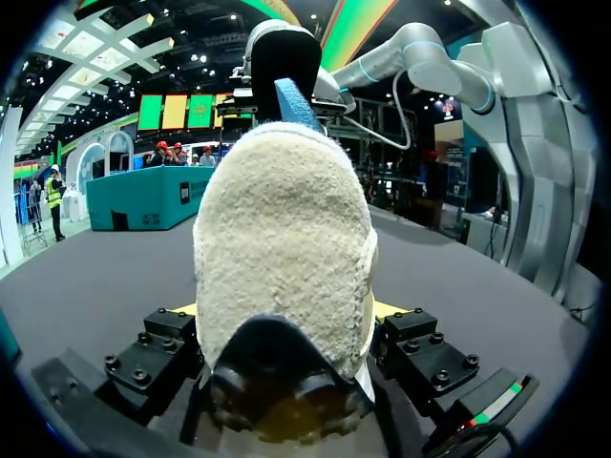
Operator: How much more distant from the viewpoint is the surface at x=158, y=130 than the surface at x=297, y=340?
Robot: by 375 centimetres
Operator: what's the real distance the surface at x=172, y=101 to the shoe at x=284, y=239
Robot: It comes to 586 centimetres.
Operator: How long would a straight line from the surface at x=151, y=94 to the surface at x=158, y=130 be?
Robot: It's about 119 centimetres.
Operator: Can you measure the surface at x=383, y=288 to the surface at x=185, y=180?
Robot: The distance is about 50 centimetres.
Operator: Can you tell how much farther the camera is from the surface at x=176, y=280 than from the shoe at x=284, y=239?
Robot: Roughly 14 centimetres farther from the camera.
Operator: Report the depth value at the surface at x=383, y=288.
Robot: 19 centimetres or so.
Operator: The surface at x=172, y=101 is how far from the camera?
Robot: The surface at x=172, y=101 sits about 371 centimetres away.
